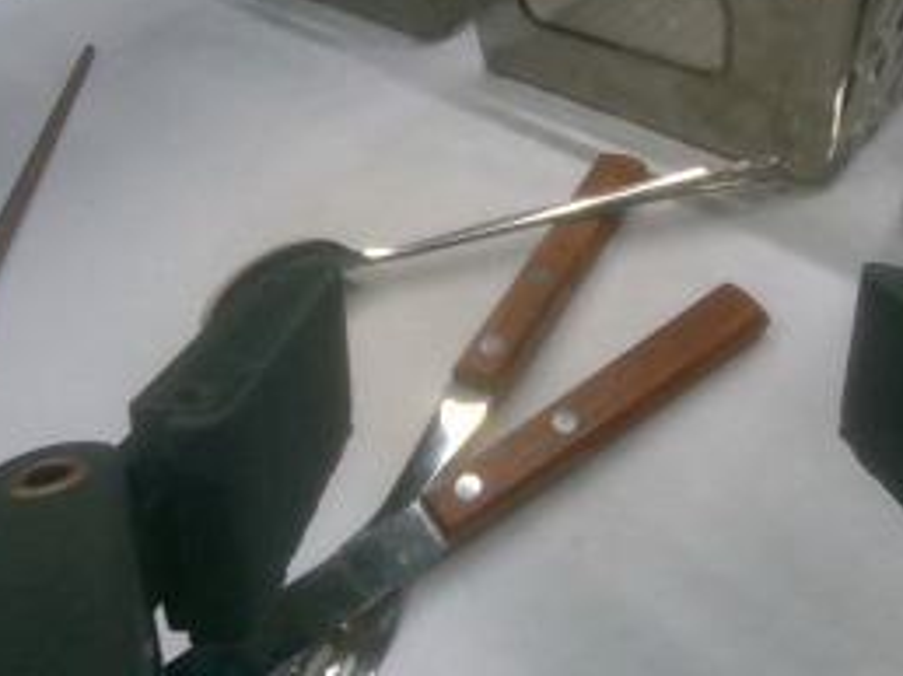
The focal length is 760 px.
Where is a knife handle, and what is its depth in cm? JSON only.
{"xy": [488, 485], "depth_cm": 16.9}
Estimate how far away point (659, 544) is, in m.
0.17
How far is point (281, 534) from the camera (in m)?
0.08
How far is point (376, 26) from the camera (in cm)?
35.5
